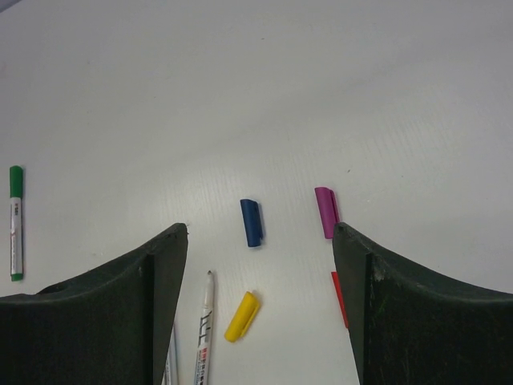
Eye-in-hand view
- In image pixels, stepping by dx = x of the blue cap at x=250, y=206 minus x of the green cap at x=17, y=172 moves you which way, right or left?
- right
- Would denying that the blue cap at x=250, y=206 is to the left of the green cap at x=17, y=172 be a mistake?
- no
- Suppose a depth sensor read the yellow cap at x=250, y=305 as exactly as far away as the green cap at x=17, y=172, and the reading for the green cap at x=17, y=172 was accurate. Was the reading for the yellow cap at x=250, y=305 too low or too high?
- too high
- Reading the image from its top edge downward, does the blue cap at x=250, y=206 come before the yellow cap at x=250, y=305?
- yes
